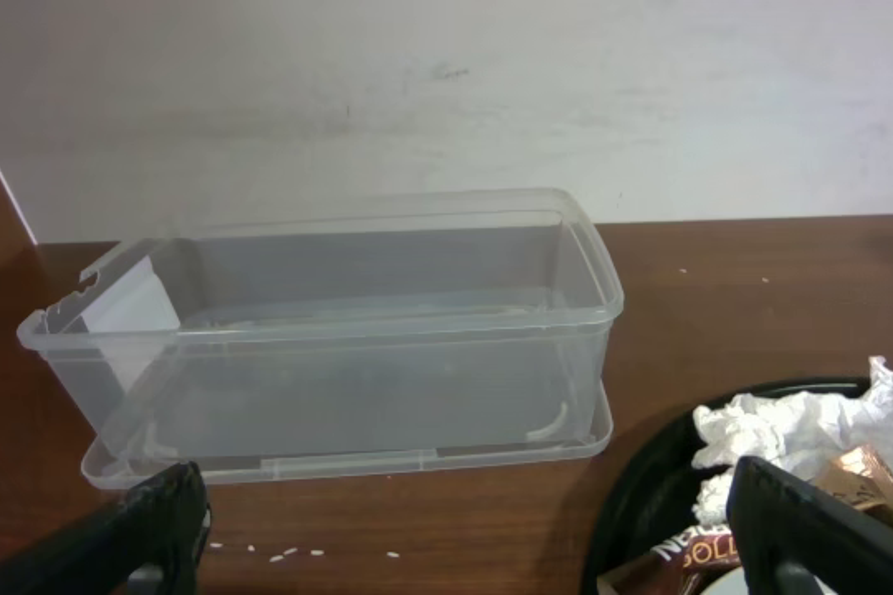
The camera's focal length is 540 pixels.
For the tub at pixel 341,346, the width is 28.8 cm.
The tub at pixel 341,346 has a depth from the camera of 27.0 cm.
